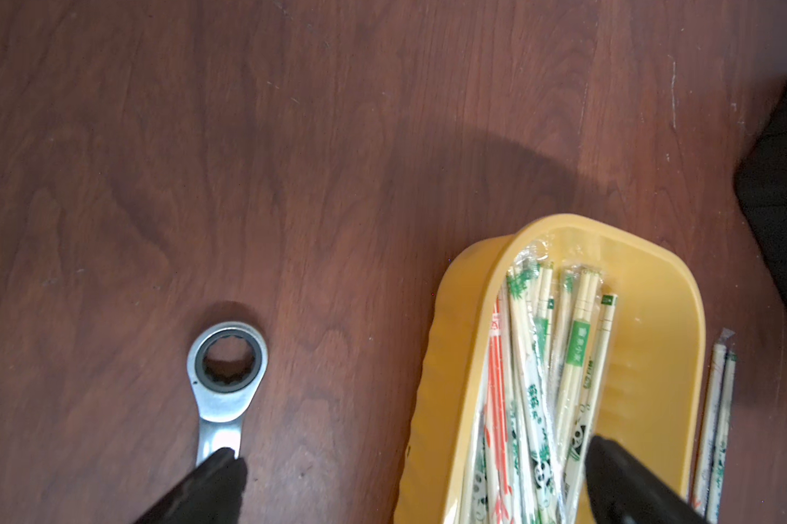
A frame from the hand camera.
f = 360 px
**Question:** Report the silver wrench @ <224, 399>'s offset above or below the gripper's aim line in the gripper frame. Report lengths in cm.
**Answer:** down 3.8

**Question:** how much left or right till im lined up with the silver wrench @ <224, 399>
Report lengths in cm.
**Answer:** left 8.4

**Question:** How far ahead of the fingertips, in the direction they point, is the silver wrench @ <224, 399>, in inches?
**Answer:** 1.9

